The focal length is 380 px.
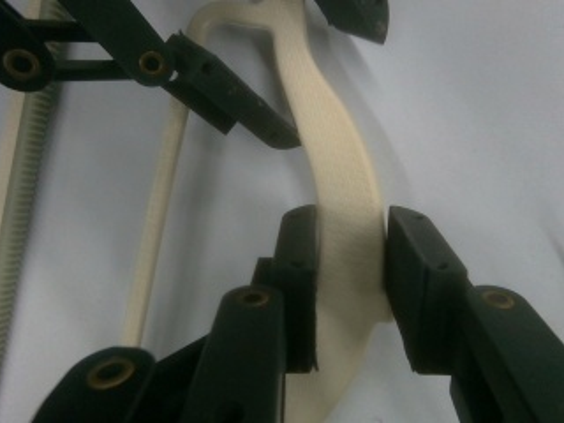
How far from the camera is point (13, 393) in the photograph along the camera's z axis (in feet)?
0.441

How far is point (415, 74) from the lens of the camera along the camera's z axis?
0.398ft

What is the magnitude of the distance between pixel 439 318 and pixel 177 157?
0.093m

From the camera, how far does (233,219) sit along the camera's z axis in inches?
5.00

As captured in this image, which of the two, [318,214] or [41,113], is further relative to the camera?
[41,113]

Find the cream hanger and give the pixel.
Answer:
(341, 201)

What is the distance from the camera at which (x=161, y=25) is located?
0.127 metres

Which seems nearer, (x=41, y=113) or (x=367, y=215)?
(x=367, y=215)

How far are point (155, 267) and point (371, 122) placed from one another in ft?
0.277

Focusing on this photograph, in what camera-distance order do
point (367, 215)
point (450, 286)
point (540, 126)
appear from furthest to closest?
point (540, 126) > point (367, 215) > point (450, 286)

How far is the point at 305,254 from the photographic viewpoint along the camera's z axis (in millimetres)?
74

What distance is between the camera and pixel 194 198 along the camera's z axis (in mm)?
128

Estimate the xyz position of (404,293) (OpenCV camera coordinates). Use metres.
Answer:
(0.026, 0.017, 0.078)

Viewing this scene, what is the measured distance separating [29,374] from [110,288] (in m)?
0.040

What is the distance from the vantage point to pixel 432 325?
7.0cm

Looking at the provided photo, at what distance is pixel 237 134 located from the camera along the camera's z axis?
0.126m

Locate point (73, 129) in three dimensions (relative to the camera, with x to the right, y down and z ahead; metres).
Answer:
(-0.067, -0.026, 0.129)

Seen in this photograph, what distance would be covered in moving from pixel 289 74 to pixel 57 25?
0.160 feet
